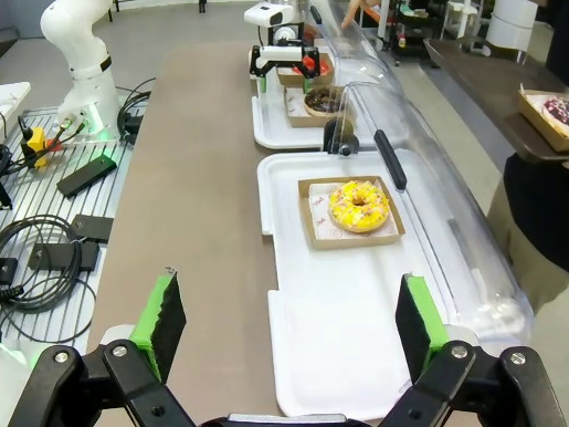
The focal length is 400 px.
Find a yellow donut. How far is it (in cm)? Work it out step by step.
Pixel: (360, 210)
Edge pixels: (329, 206), (388, 206)
Size in pixels = 388 - 329 = 59 px
True size ≈ 9.1 cm
Depth = focal length * true size / size in pixels = 400 * 9.1 / 59 = 61.7 cm
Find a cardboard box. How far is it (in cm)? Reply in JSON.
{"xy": [382, 237], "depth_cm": 56.9}
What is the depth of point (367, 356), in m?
0.445
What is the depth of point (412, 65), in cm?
303.3
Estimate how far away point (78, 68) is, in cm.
91.5
